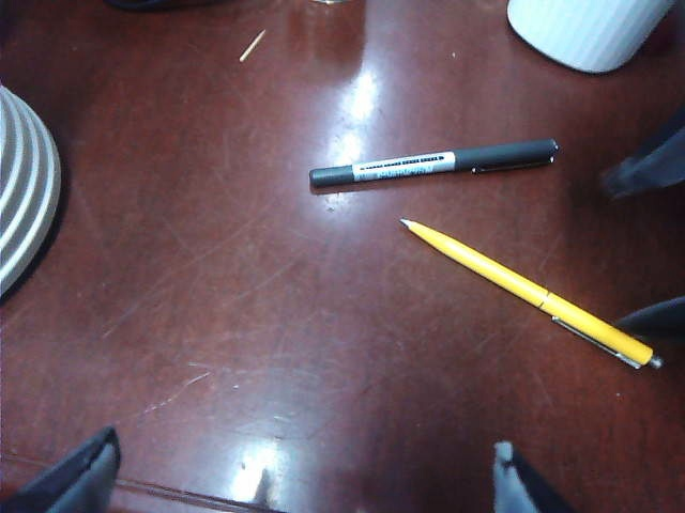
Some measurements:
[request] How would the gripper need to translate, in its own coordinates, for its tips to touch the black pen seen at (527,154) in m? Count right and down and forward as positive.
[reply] [0.102, -0.001, 0.193]
